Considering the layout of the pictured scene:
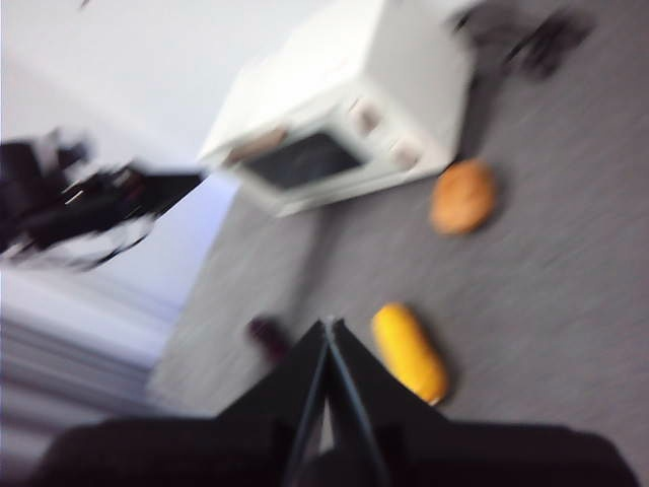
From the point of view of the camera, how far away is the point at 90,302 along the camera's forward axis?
1.47 m

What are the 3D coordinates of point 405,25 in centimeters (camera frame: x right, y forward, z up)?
(8.6, 54.8, 25.8)

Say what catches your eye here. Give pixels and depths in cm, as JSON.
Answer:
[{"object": "oven", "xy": [345, 113], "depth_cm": 54.0}]

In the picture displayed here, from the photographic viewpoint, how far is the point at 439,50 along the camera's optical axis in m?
0.59

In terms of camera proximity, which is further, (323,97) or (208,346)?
(208,346)

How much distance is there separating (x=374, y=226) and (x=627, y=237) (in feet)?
1.08

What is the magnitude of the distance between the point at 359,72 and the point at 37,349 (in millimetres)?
1447

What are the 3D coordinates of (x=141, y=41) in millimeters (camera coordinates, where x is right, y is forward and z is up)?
(-447, 1075, 470)

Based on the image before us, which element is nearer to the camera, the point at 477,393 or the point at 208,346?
the point at 477,393

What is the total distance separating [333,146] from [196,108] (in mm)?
758

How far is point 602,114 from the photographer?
492 millimetres

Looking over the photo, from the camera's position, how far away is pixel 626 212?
0.42m

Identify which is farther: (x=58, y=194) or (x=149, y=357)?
(x=149, y=357)

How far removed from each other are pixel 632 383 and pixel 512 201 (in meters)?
0.23

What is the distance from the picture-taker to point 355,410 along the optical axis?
87mm

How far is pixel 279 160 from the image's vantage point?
0.69 m

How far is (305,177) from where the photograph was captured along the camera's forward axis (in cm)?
70.6

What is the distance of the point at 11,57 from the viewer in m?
1.17
